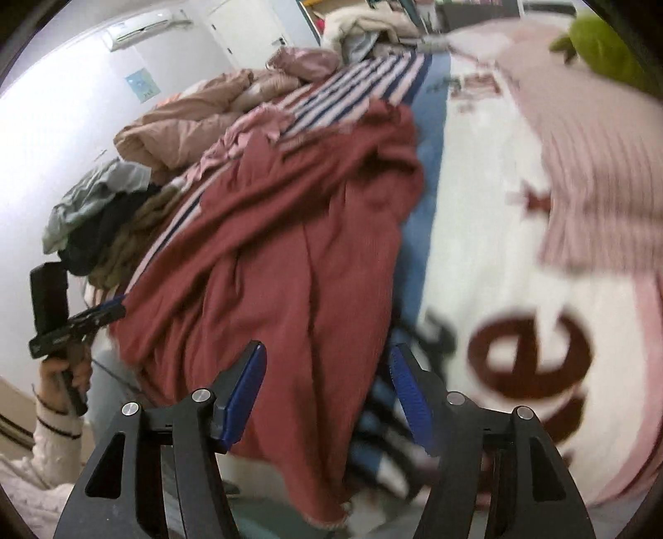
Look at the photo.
Query: Give me the direct distance from point (347, 459) to point (499, 260). Give it in cm.
Result: 15.2cm
Query: Give me the direct distance from point (302, 332) to point (452, 311). Give it in cm.
Result: 9.2cm
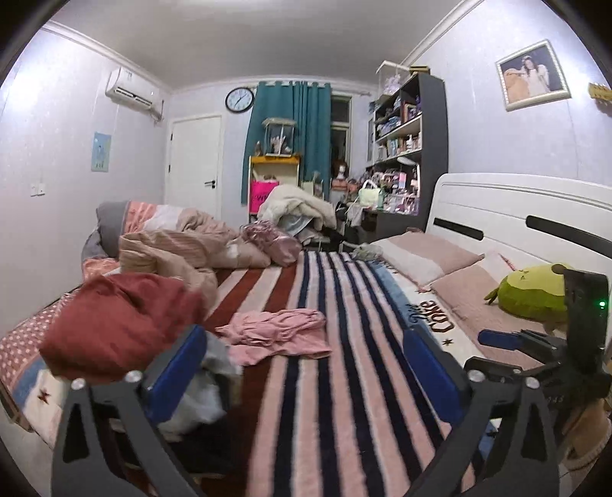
Query: Give me the direct distance from point (288, 301) to point (192, 347). Give it in cm.
Result: 75.5cm
Query: Give me the direct distance from point (161, 105) to point (251, 106). Give it in cm.
Result: 139.2cm
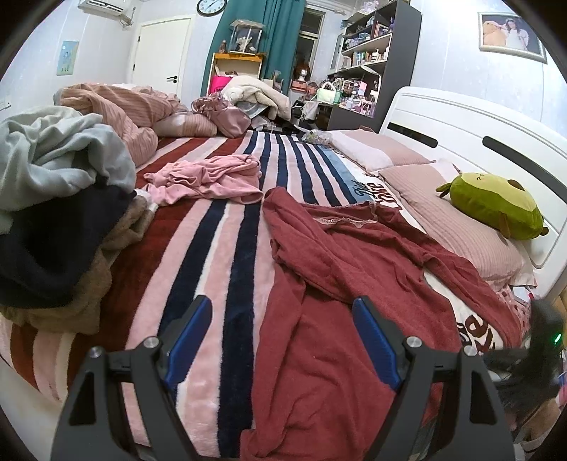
Query: Give me the direct distance from point (219, 317) to point (325, 143). Give it in cm.
Result: 122.5cm
Query: Give me the direct distance from point (117, 338) to point (298, 53). Give it in cm.
Result: 338.7cm
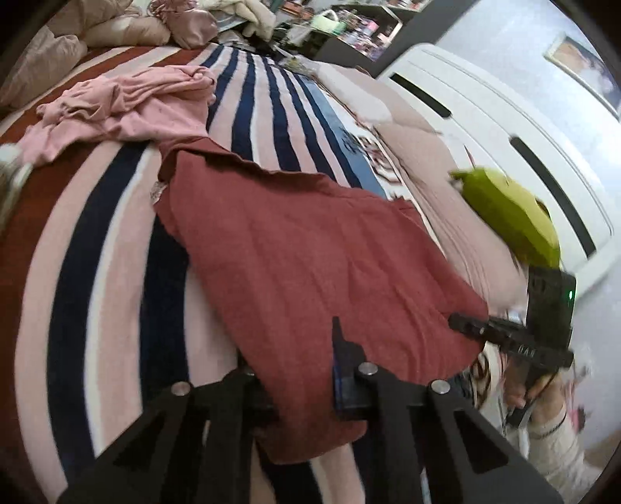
Query: Give me the direct distance from point (288, 157) to point (199, 249). Give it in cm.
Result: 27.2cm
Query: Give me the direct distance from point (368, 231) to point (320, 123). Give it in cm.
Result: 40.2cm
